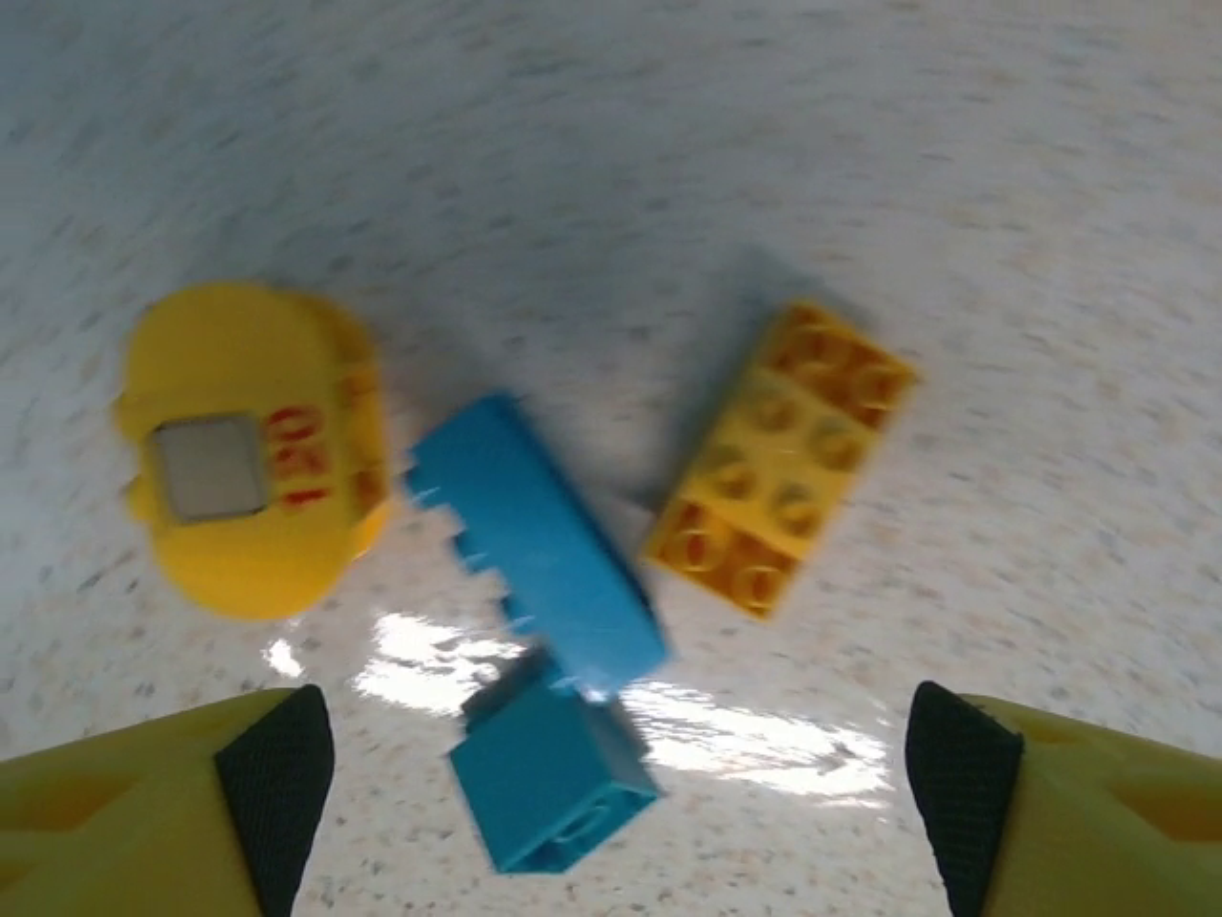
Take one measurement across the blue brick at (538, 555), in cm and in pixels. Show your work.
Real span ≈ 6.2 cm
Edges: (445, 422), (626, 682)
Span in pixels = sqrt((626 - 445)^2 + (682 - 422)^2) = 317 px
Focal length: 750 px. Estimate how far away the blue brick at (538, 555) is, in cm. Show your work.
Distance = focal length * real span / span in pixels = 750 * 6.2 / 317 = 14.7 cm
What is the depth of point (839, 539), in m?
0.179
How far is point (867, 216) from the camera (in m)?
0.168
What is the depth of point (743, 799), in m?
0.188
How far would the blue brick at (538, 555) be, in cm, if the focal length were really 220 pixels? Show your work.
Distance = focal length * real span / span in pixels = 220 * 6.2 / 317 = 4.3 cm
